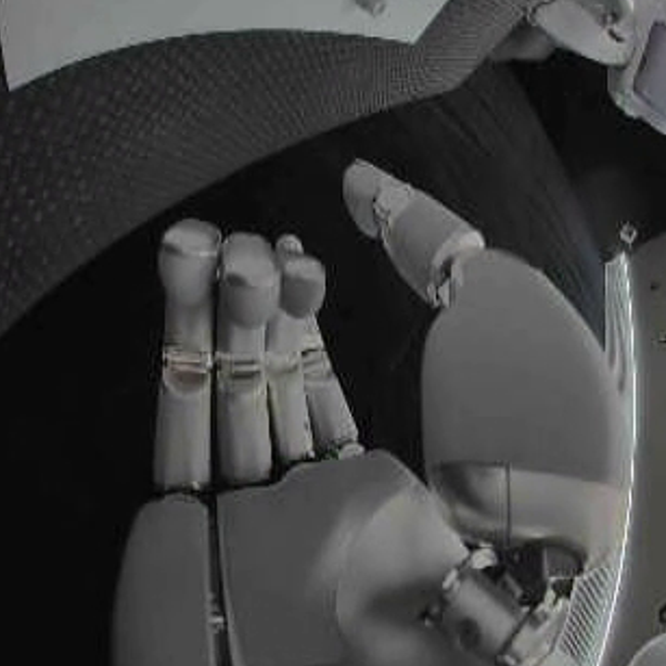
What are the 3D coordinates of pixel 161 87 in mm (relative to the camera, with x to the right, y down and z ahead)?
(-107, -112, 133)

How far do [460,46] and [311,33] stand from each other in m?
0.389

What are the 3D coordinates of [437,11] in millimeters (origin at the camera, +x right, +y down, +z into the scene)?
(116, -300, 241)

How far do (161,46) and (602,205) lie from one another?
139.26 inches

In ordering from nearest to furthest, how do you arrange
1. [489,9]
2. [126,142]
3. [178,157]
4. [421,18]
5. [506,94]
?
[126,142] < [178,157] < [421,18] < [489,9] < [506,94]

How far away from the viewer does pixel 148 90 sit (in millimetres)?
128

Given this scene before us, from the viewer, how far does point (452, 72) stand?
0.483m

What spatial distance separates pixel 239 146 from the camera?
25.0cm

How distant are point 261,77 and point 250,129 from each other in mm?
55

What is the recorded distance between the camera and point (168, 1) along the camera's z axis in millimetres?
89

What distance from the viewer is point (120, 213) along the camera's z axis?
0.194 meters

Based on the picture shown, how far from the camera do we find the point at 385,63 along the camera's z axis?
0.293m

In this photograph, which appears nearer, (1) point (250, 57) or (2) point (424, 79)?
(1) point (250, 57)

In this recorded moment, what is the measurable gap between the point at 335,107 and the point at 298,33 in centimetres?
15.7

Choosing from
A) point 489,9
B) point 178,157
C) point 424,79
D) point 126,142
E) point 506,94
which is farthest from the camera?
point 506,94

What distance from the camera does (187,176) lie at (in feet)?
0.752

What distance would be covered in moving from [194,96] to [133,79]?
2.00 inches

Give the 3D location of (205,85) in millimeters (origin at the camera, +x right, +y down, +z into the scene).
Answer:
(-90, -128, 157)

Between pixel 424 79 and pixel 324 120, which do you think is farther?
pixel 424 79

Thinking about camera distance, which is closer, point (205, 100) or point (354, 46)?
point (205, 100)

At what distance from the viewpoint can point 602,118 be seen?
5.095 feet

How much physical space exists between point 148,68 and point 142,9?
3.5 centimetres

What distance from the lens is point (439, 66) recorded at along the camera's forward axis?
0.405 m
